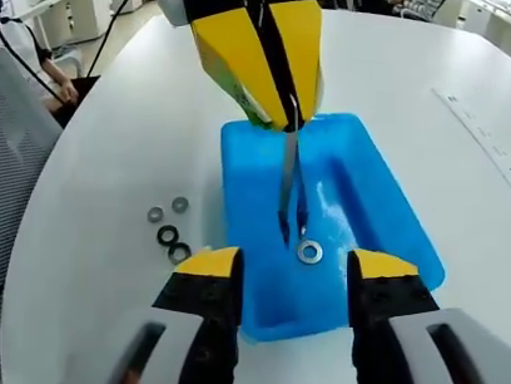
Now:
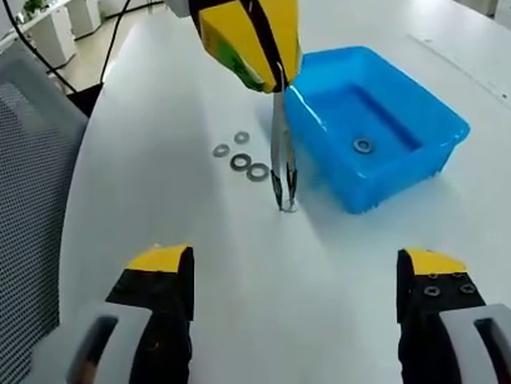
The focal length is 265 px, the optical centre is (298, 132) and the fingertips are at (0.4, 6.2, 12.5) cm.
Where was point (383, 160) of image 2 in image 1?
[330, 277]
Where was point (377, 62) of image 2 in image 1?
[364, 140]
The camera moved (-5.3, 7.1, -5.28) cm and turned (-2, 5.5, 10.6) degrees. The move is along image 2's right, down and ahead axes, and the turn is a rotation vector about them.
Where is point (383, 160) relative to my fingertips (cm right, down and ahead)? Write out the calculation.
Same point in image 1: (330, 277)
Lens distortion: too large to triangulate
Estimated depth: about 23.3 cm
Right of the camera: about 7.8 cm
Down from the camera: about 2.5 cm
Offset = (right, down, depth) - fingertips = (7.8, 2.5, 23.3) - (0.4, 6.2, 12.5) = (7.4, -3.7, 10.8) cm
Between the fingers? no
